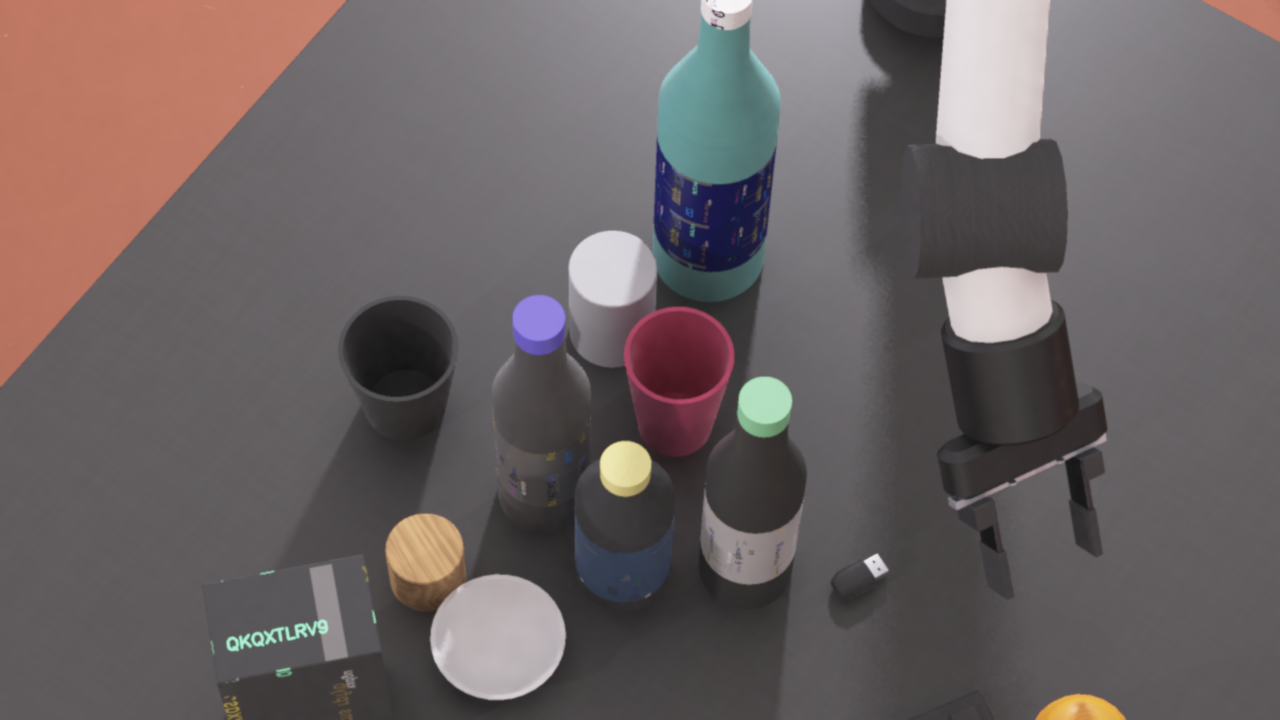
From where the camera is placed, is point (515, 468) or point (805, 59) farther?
point (805, 59)

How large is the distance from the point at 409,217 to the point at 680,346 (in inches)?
9.08

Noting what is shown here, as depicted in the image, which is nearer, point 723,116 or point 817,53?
point 723,116

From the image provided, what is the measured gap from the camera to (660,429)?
1.773m

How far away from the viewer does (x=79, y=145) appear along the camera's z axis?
2662 millimetres

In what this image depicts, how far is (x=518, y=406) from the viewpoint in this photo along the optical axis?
1.653 m

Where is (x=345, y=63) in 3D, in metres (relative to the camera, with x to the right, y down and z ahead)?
(-0.207, -0.209, 1.956)

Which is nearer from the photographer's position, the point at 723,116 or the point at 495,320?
the point at 723,116

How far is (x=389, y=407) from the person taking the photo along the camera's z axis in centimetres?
175.5

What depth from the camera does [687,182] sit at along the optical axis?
1.745 metres

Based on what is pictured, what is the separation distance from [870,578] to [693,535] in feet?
0.385

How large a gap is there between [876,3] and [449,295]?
37.8cm

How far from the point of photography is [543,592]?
1.744 m

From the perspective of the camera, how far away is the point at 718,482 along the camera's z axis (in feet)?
5.385

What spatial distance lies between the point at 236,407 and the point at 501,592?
0.735 feet

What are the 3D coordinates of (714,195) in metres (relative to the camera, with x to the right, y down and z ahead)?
(0.047, -0.103, 1.749)

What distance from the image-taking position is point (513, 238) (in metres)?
1.890
